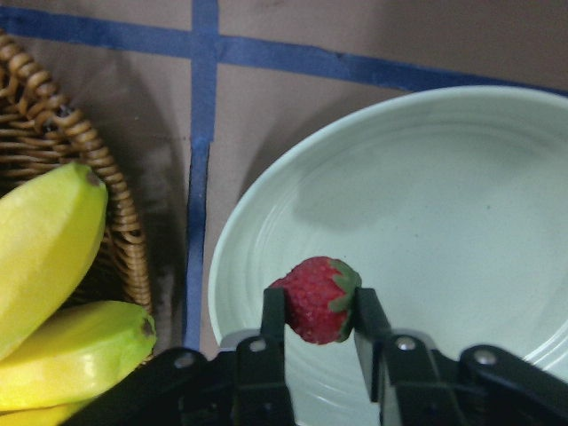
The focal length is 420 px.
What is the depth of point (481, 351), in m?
0.108
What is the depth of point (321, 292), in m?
0.140
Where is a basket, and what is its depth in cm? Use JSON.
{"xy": [46, 133], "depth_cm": 16.1}
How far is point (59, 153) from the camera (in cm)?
16.6
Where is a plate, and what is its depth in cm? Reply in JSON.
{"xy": [435, 190], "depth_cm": 16.9}
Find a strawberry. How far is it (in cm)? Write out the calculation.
Location: (320, 286)
Edge pixels: (298, 264), (348, 334)
Size in the image = sqrt((348 - 298)**2 + (334 - 264)**2) = 86 px
True size ~ 3.0 cm
Depth = focal length * true size / size in the image = 420 * 3.0 / 86 = 14.7 cm
